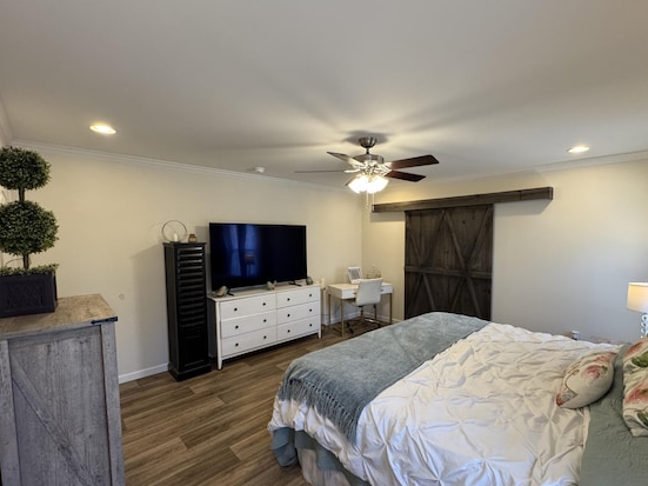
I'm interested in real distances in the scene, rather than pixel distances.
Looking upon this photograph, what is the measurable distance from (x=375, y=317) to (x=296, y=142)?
3700mm

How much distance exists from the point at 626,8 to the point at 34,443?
2.98 metres

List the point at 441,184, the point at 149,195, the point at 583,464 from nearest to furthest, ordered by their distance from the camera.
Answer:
1. the point at 583,464
2. the point at 149,195
3. the point at 441,184

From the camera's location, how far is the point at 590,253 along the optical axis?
3.26 meters

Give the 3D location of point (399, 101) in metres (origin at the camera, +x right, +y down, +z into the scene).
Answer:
(0.49, -0.90, 1.98)

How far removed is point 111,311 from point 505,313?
4.28 m

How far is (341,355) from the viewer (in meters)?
2.13

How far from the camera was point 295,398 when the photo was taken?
197cm

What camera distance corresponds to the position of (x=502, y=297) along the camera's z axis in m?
3.96

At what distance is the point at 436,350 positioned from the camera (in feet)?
7.43

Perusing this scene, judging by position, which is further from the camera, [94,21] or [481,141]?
[481,141]

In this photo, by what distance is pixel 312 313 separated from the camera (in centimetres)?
456

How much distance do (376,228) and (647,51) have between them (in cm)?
431

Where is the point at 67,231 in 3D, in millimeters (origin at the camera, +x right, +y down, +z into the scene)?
(-2462, -101, 3148)

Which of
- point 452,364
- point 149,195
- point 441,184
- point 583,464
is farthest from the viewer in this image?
point 441,184

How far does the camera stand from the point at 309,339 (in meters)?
4.60

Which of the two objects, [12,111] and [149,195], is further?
[149,195]

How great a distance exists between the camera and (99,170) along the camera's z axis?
3316mm

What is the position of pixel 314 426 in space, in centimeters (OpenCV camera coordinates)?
(-5, 110, 178)

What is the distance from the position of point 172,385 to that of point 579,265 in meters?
4.78

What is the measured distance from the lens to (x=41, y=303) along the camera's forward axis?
1.60 m

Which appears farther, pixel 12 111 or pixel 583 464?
pixel 12 111

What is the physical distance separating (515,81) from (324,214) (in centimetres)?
370
